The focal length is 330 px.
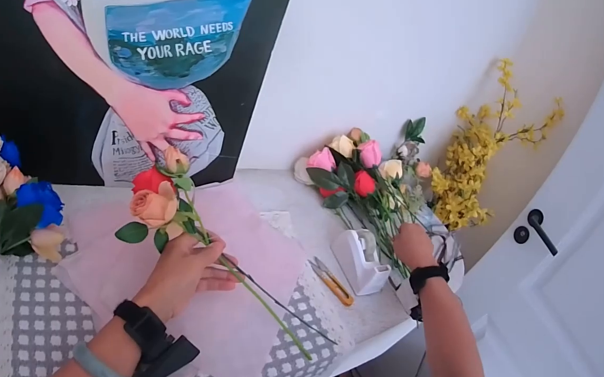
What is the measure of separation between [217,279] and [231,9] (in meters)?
0.356

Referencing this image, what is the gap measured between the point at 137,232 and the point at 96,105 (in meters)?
0.205

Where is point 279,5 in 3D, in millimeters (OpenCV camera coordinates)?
(-28, -264, 413)

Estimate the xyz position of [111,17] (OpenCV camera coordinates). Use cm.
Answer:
(-23.6, -21.3, 31.2)

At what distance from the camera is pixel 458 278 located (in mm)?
641

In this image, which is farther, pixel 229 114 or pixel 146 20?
pixel 229 114

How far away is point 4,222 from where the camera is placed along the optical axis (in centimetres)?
24.4

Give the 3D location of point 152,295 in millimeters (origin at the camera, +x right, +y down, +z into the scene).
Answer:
(-144, 109, 283)

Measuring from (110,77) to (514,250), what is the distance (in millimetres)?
1016

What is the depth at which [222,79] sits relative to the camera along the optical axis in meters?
0.449

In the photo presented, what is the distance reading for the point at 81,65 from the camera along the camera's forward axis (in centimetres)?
32.7

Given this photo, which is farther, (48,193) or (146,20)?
(146,20)

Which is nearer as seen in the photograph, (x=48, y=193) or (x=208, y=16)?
(x=48, y=193)

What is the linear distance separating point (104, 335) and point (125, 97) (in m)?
0.315

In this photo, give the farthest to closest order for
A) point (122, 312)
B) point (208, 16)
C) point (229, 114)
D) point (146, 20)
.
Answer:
point (229, 114) → point (208, 16) → point (146, 20) → point (122, 312)

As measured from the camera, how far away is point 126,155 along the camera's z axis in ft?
1.451

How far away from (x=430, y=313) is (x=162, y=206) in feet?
1.215

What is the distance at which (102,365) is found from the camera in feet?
0.737

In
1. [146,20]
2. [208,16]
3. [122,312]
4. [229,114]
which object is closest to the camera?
[122,312]

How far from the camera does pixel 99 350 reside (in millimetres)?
231

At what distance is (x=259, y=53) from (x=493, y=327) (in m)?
0.980

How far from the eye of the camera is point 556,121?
2.348 feet

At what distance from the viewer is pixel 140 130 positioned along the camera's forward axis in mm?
431
